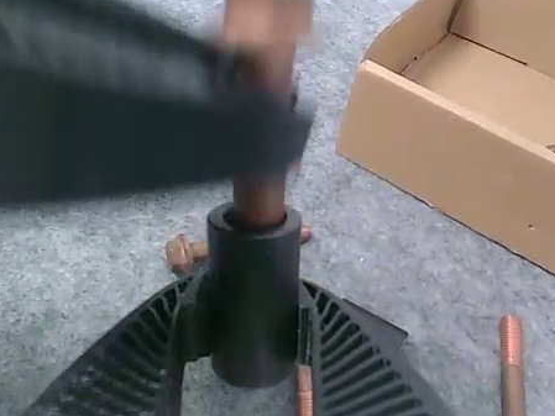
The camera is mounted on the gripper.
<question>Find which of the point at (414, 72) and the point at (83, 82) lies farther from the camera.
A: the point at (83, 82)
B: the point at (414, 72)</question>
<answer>B: the point at (414, 72)</answer>
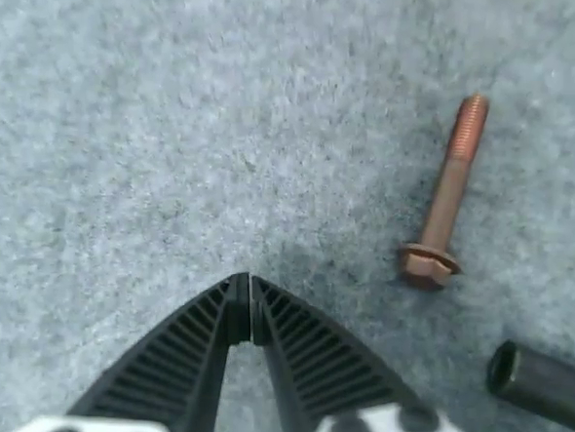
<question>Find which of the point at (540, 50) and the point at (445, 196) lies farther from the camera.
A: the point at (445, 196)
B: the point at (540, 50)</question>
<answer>B: the point at (540, 50)</answer>
